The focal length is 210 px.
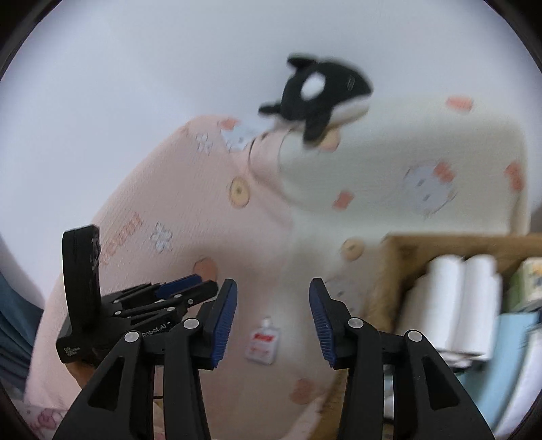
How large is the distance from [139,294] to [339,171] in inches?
14.79

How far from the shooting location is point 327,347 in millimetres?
70

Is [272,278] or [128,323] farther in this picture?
[272,278]

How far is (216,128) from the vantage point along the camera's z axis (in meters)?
0.479

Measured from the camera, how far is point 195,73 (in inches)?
16.10

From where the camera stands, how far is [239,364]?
0.386 metres

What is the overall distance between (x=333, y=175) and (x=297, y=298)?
27.0 centimetres

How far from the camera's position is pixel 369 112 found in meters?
0.295

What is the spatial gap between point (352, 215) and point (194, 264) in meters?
0.370

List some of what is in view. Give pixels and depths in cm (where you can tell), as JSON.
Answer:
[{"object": "light-blue flat pack", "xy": [498, 355]}, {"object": "brown cardboard box", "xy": [389, 267], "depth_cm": 21.2}, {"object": "black-and-white orca plush toy", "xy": [318, 98], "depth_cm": 28.3}, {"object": "cream pillow", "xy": [423, 169], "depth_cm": 28.3}, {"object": "green-and-white printed carton", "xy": [528, 281]}, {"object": "red label", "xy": [264, 337], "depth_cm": 40.7}]

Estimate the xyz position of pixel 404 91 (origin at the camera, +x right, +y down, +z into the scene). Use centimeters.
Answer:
(26.1, -27.1, 28.2)

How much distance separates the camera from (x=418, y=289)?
7.08 inches

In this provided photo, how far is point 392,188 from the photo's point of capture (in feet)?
1.143

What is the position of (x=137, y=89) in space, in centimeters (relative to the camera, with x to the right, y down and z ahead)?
(-41.0, -41.9, 42.0)

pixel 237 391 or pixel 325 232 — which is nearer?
pixel 237 391

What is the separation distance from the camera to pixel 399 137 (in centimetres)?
26.8

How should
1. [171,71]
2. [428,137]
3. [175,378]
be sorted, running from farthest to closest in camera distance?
1. [171,71]
2. [428,137]
3. [175,378]

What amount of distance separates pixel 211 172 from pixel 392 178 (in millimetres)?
400
